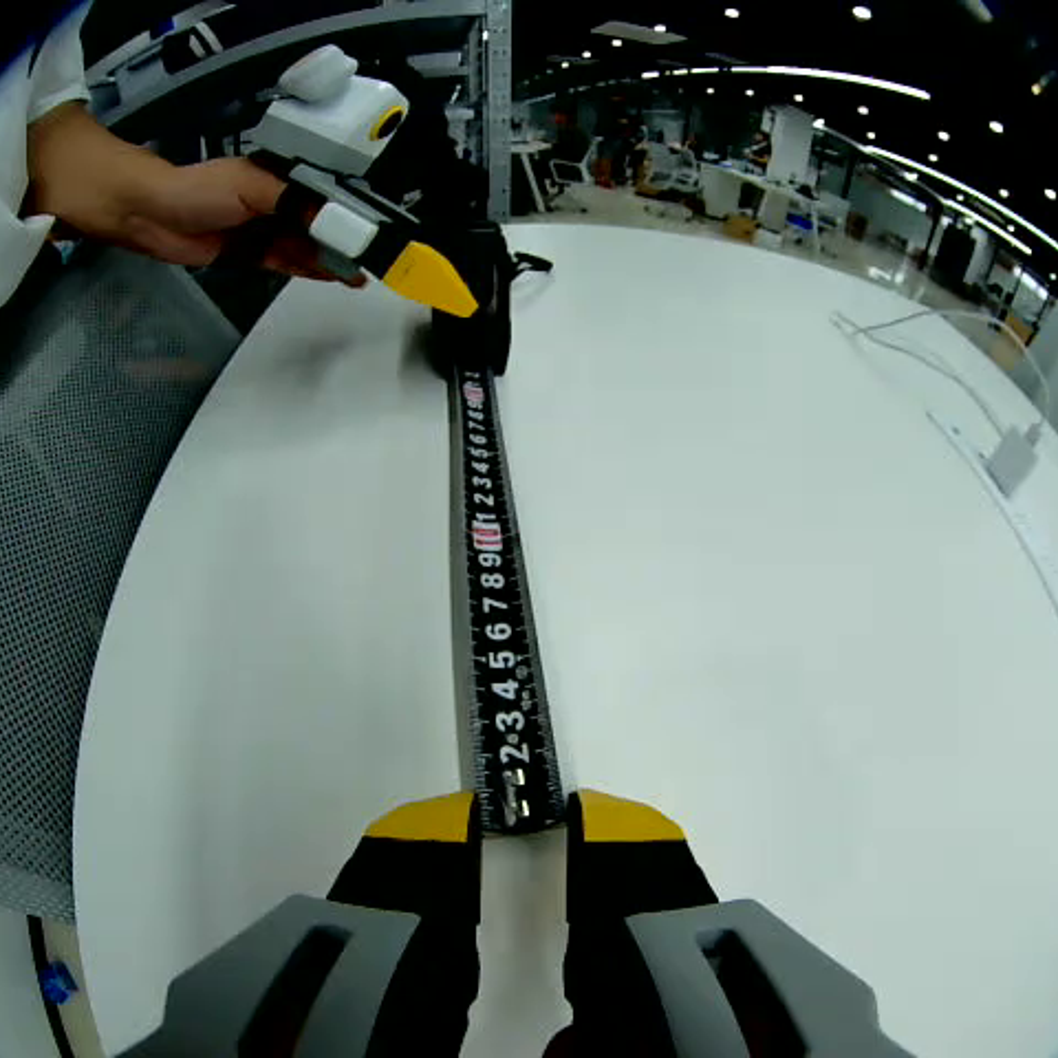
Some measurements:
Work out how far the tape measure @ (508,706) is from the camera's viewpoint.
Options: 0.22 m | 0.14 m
0.14 m
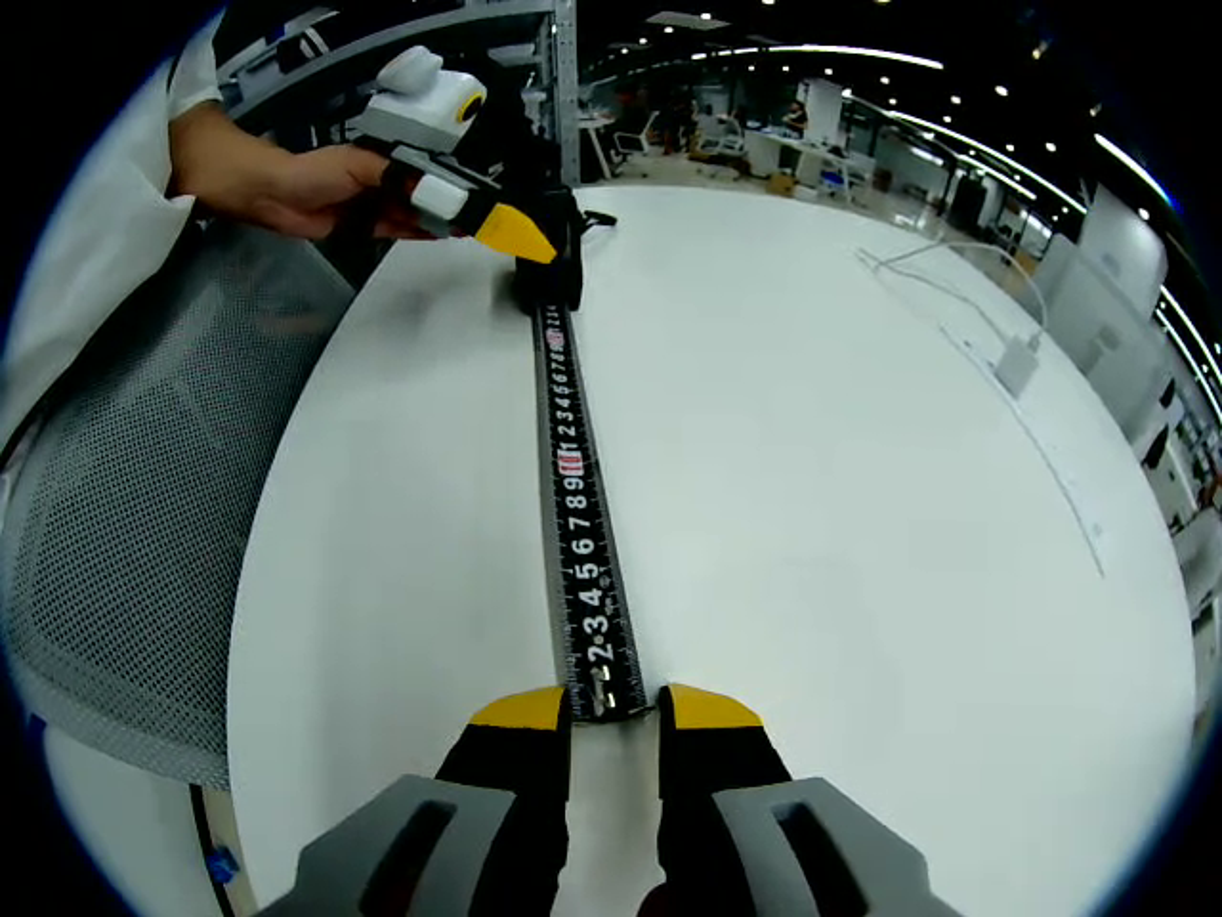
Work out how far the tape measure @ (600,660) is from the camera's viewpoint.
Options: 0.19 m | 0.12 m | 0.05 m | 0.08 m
0.12 m
